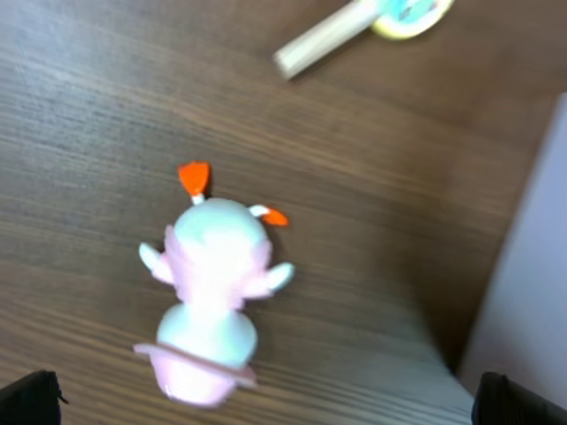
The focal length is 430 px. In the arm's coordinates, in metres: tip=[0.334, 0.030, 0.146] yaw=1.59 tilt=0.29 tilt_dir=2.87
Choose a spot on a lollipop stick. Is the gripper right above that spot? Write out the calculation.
Lollipop stick: at (329, 33)
Where the gripper would land: (248, 266)
Offset right in the image ≈ 0.042 m
Offset up in the image ≈ 0.116 m
Image right, in the arm's axes = (cos(yaw), sin(yaw)) = (cos(1.59), sin(1.59)) = (-0.019, 1.000)
Image up, in the arm's axes = (-sin(yaw), cos(yaw)) = (-1.000, -0.019)
Move = offset right × image right + offset up × image up = 0.042 × (-0.019, 1.000) + 0.116 × (-1.000, -0.019) = (-0.117, 0.040) m
Target = tip + move = (0.334, 0.030) + (-0.117, 0.040) = (0.217, 0.070) m
Length of the move = √((-0.117)² + 0.040²) = 0.124 m
Lined up (within 0.02 m)? 0.124 ≥ 0.02, so no
